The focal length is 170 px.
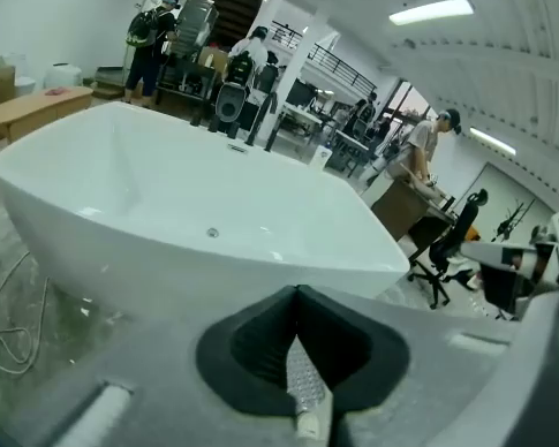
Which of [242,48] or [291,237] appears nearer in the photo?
[291,237]

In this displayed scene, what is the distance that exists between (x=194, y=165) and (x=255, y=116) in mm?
1986

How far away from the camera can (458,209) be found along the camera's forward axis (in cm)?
348.1

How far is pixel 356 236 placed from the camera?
0.851m

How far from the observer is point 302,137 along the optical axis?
3182 millimetres

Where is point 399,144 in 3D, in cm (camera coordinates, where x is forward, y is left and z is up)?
(134.0, -115.1, 74.1)

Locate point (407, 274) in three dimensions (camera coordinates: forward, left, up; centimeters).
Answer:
(158.3, -135.3, -59.2)

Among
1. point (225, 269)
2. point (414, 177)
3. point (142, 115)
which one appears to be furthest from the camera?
point (414, 177)

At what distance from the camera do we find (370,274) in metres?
0.491

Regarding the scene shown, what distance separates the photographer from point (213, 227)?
932 mm

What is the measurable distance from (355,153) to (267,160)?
11.102 ft

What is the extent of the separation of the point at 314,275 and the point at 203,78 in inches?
123.97

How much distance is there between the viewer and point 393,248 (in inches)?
26.19

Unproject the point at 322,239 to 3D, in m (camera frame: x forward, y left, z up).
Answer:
(1.000, -0.247, -0.094)

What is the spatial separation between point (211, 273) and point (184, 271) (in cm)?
5.9

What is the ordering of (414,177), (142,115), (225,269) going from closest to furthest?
(225,269), (142,115), (414,177)

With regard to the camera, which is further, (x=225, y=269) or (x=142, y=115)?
(x=142, y=115)

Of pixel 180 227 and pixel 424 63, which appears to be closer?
pixel 180 227

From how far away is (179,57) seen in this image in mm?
1777

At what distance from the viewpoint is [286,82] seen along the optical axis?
7.536 ft

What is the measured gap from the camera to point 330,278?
45.5 centimetres

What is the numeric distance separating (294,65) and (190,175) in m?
2.716

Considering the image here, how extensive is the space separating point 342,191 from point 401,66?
12.290 ft
